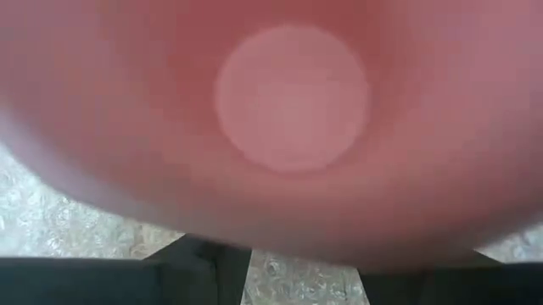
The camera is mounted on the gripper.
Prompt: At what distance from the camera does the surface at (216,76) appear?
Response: About 14.0 cm.

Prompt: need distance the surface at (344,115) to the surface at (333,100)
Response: About 0.9 cm.

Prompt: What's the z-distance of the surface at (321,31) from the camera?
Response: About 13.5 cm.

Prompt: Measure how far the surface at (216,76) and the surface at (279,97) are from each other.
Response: About 3.4 cm.

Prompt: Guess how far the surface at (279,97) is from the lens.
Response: About 13.5 cm.

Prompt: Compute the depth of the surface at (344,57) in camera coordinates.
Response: About 13.3 cm.

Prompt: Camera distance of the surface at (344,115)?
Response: About 13.1 cm.

